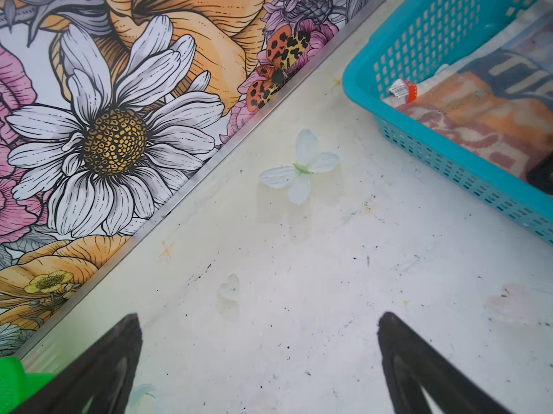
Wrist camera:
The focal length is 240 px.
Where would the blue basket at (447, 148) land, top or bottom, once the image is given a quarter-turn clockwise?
bottom
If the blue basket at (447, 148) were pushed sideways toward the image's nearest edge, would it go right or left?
right
